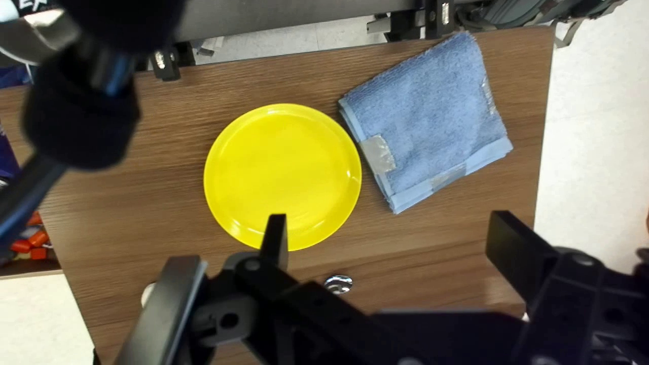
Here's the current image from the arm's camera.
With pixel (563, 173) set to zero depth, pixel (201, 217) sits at -94.3cm.
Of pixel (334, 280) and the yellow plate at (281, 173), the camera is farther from pixel (334, 280).
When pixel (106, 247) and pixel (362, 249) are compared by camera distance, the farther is pixel (362, 249).
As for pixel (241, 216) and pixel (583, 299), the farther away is pixel (241, 216).
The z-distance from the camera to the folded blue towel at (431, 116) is 43.1cm.
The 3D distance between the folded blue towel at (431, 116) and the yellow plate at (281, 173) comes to 18.8cm.
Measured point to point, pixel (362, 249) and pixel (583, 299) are 42.8cm apart.
